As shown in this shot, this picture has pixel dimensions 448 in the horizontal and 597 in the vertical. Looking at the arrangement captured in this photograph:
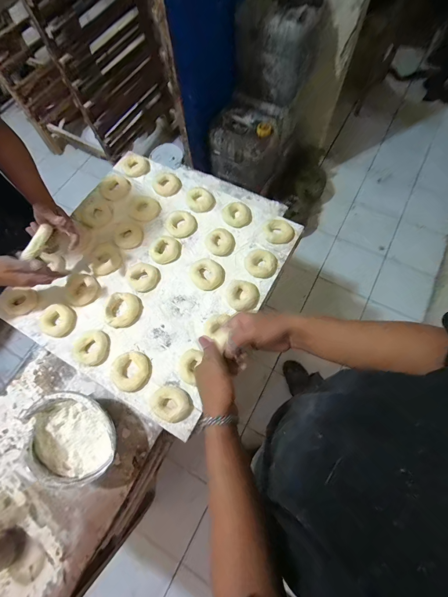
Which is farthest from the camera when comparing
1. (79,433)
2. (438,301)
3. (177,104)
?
(438,301)

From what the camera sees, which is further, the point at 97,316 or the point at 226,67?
the point at 226,67

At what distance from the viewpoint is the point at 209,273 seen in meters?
0.67

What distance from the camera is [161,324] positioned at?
0.65 meters

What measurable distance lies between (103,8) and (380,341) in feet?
8.33

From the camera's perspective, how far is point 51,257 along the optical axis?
0.70m

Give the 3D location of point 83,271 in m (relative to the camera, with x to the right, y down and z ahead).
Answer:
(-0.351, -0.068, 0.693)

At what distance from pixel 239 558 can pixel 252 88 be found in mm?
1560

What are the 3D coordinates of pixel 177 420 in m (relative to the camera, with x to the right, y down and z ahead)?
(-0.094, 0.249, 0.563)

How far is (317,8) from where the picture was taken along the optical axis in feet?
3.53

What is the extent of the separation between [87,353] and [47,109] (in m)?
2.28

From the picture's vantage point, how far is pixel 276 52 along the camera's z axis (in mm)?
1102

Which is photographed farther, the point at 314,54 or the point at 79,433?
the point at 314,54

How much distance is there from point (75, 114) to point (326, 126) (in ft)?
6.01

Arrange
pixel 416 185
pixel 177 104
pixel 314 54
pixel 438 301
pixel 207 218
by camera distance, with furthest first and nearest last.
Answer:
pixel 416 185
pixel 438 301
pixel 314 54
pixel 177 104
pixel 207 218

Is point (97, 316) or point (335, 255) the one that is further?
point (335, 255)

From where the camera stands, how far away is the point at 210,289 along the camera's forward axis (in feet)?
2.19

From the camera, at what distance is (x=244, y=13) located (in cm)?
107.5

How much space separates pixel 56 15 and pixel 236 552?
9.160 ft

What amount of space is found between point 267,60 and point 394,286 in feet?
4.35

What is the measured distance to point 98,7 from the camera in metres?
1.76

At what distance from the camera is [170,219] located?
726 mm

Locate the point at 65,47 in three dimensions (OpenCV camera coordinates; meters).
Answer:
(-1.088, -1.720, 1.898)
